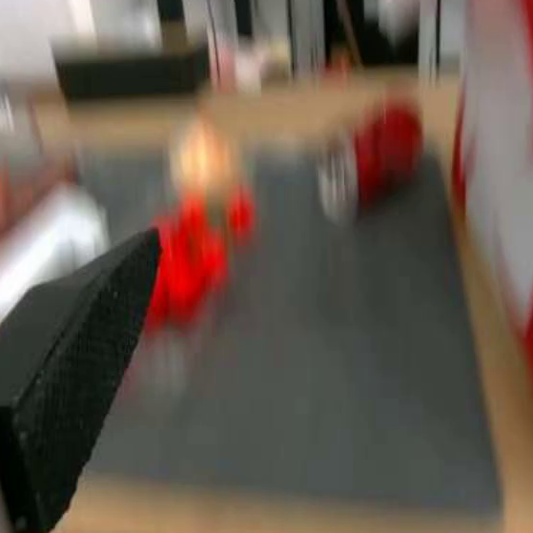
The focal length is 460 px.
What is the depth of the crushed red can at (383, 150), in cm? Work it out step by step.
True span ≈ 13.2 cm
Edges: (320, 200), (420, 122)
Apparent span = √((420 − 320)² + (200 − 122)²) = 127 px
Depth = focal length × true span / apparent span = 460 × 13.2 / 127 = 47.8 cm
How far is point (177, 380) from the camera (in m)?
0.30
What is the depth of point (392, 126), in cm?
48.8
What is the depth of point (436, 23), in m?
2.66
